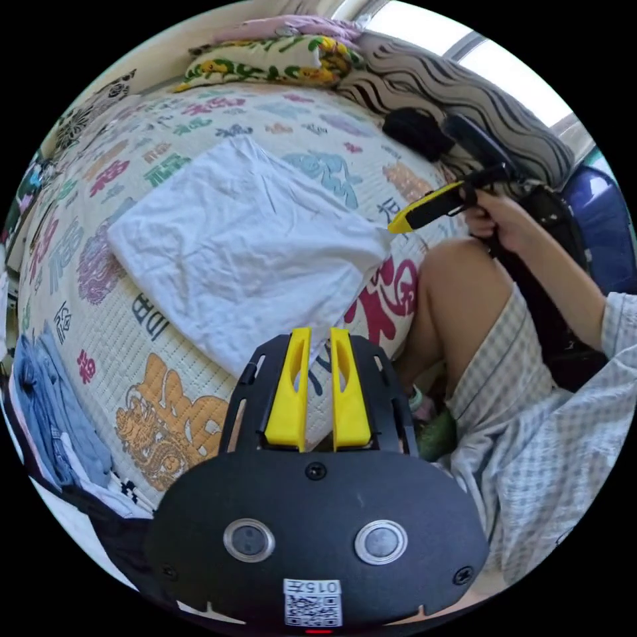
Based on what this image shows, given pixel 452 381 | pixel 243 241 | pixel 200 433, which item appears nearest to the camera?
pixel 200 433

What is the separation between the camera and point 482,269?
27.7 centimetres

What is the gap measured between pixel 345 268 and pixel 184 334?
29.7 cm

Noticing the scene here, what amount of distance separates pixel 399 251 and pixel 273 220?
27.9 cm

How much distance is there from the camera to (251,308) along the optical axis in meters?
0.279

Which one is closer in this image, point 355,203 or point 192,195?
point 192,195

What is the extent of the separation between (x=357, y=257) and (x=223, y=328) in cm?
27.0

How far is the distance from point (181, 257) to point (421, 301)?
0.495 metres

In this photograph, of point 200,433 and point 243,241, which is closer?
point 200,433

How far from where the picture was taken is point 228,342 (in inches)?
10.19

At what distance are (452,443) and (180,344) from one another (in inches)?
24.02

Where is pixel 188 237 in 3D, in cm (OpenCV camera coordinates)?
(-23.9, -15.5, 26.2)

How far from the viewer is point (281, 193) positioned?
32.8 centimetres

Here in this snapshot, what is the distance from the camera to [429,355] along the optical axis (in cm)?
44.3

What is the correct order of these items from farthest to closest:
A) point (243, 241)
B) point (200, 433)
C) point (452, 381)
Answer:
1. point (452, 381)
2. point (243, 241)
3. point (200, 433)

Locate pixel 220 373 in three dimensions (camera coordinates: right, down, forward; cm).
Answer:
(-15.3, 7.4, 25.2)

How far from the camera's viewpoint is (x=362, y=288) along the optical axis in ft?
1.122

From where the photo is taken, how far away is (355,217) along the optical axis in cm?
36.8

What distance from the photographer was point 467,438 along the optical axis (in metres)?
0.284

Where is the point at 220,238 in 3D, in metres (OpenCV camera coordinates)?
(-0.178, -0.151, 0.279)

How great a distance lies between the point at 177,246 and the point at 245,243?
0.425ft

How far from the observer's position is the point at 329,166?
0.382 m

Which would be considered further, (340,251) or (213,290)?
(340,251)
